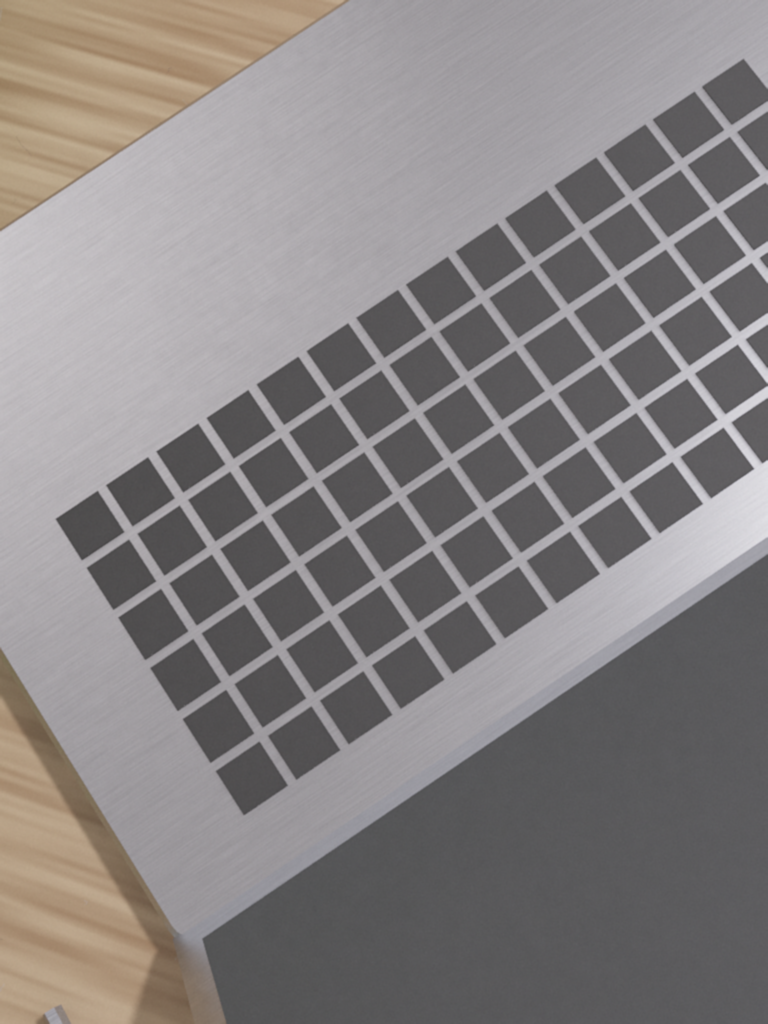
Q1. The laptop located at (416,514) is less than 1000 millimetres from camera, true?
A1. Yes.

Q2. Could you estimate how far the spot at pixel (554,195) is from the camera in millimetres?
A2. The camera depth at the spot at pixel (554,195) is 608 millimetres.

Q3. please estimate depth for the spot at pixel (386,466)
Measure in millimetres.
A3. From the lens, the spot at pixel (386,466) is about 594 millimetres away.

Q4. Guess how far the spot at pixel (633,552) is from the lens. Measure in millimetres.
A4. The camera depth at the spot at pixel (633,552) is 581 millimetres.

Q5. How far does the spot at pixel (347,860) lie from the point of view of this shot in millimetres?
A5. The camera is separated from the spot at pixel (347,860) by 554 millimetres.

